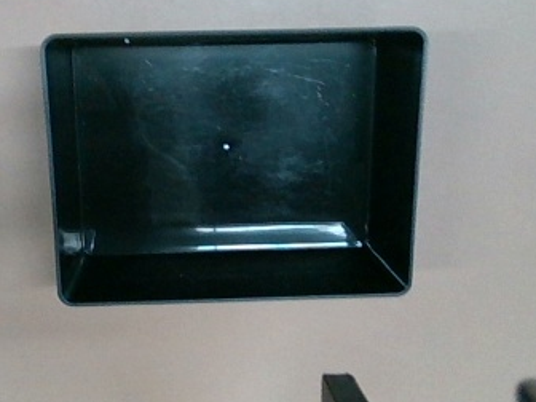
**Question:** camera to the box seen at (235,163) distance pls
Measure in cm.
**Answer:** 63.5

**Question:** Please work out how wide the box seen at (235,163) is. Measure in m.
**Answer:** 0.331

